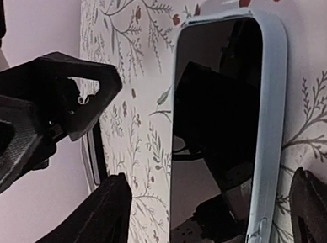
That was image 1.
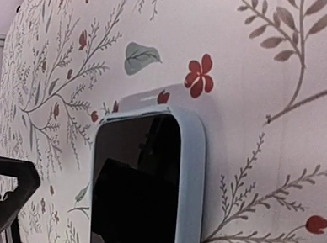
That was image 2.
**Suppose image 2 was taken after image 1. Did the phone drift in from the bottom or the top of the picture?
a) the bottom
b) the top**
b

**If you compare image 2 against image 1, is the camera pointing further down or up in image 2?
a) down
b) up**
b

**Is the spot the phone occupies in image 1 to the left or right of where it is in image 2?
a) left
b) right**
b

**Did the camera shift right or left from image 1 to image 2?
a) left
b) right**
b

